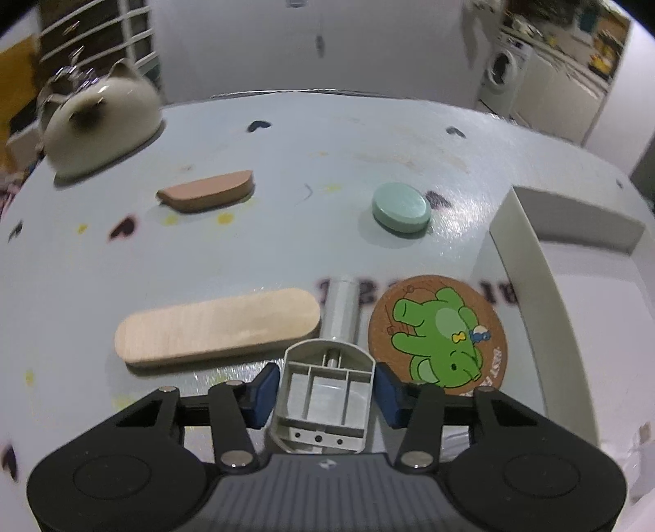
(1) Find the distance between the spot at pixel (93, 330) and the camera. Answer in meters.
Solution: ~0.177 meters
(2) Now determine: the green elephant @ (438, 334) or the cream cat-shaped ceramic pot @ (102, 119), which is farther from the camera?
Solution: the cream cat-shaped ceramic pot
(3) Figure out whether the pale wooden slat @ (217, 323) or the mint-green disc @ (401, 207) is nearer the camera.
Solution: the pale wooden slat
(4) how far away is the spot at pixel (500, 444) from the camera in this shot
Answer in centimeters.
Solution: ~6.0 centimeters
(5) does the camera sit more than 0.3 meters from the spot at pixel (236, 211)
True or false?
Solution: false
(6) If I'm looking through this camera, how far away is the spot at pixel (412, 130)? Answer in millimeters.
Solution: ~327 millimeters
